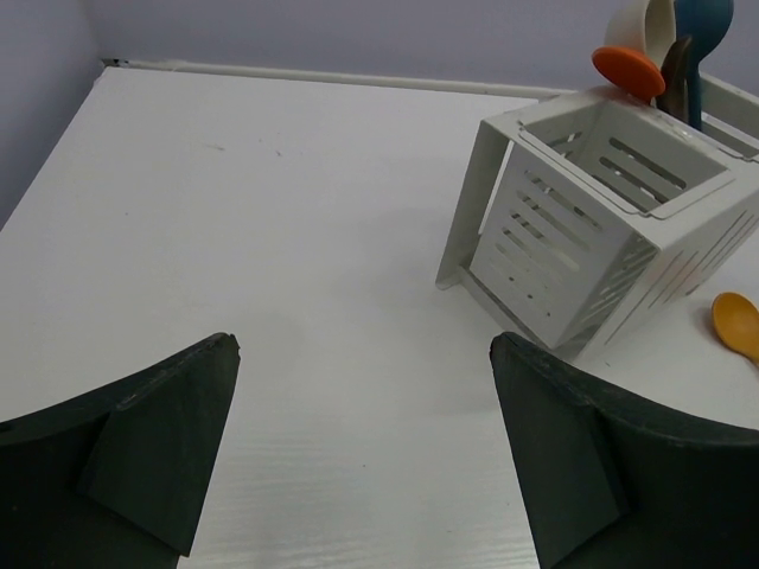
Hey, the place where the blue spoon at pixel <705, 20> is: how would the orange spoon at pixel <623, 65> have to move to get there, in the camera's left/right, up/down and forward/back? Measure in meters. -> right by 0.062; up by 0.040; forward by 0.027
OK, so which way does the slotted white plastic caddy need to be slid to line up with the gripper, left or right in this view? -> left
Does a forward translation of 0.03 m leave the gripper's fingertips short of the point level with the slotted white plastic caddy? Yes or no? -> yes
